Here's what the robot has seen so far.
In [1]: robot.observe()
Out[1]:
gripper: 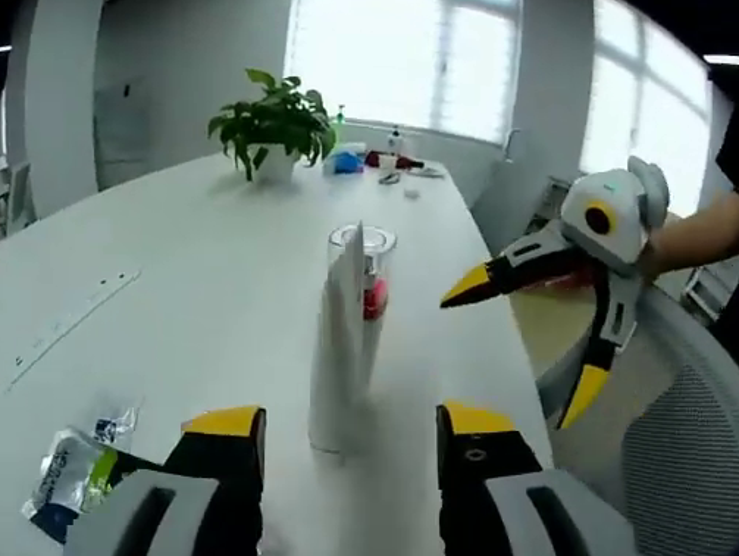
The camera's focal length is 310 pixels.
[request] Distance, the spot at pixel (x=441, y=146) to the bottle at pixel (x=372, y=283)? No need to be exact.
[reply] ~2.2 meters
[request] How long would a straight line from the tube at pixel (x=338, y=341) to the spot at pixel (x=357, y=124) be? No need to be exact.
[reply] ~2.3 meters
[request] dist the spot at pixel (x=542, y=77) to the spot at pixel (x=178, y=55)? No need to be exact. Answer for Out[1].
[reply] ~3.1 meters
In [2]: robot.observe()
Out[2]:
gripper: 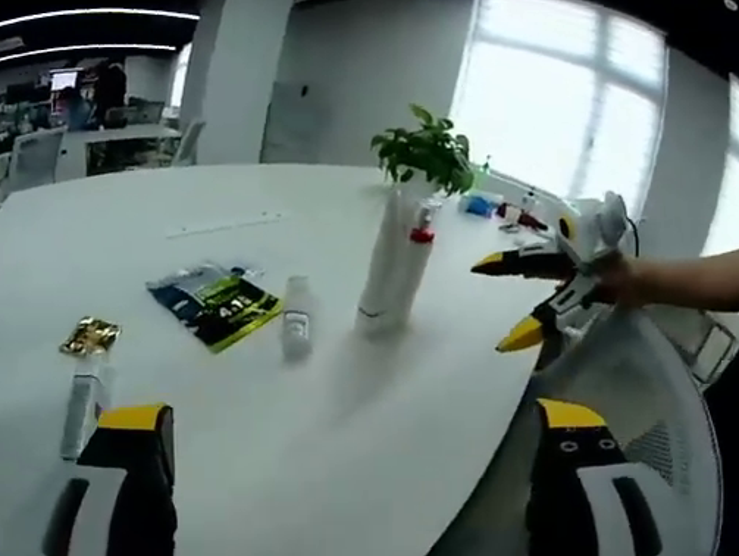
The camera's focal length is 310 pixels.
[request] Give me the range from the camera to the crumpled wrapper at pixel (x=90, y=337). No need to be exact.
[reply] ~0.2 meters
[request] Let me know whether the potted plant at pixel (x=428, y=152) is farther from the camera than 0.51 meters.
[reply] yes
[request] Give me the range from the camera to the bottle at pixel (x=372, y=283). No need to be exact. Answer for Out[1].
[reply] ~0.2 meters
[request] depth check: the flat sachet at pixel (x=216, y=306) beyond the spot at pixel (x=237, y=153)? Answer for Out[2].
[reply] no
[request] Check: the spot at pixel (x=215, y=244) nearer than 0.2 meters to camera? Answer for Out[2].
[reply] no
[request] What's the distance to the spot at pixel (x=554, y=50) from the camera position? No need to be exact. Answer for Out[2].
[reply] ~1.7 meters
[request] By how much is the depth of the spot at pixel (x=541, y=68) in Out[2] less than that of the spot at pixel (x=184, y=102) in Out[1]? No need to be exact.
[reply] 0.3 meters
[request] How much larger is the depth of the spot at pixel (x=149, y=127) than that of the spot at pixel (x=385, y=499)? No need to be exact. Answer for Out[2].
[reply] ~2.0 meters
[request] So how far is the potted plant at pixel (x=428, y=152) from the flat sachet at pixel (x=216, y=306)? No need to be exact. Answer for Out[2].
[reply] ~0.9 meters
